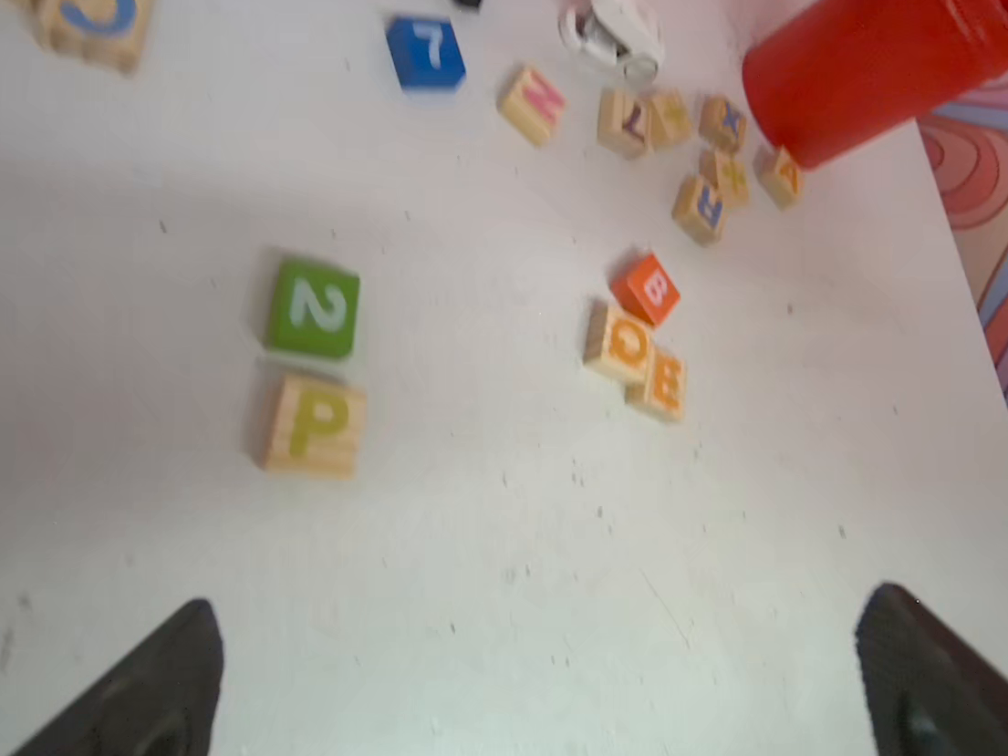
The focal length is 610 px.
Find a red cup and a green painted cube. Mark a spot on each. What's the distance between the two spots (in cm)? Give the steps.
Red cup: pixel (929, 22), depth ≈ 38.0 cm
Green painted cube: pixel (315, 288), depth ≈ 22.8 cm
Gap in the image plane ≈ 36.6 cm
Depth gap = 38.0 − 22.8 = 15.2 cm
Straight-line distance = √(gap in the image plane² + depth gap²) = √(36.6² + 15.2²) = 39.6 cm
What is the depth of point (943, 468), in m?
0.474
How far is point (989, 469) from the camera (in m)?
0.517
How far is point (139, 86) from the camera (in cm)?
22.9
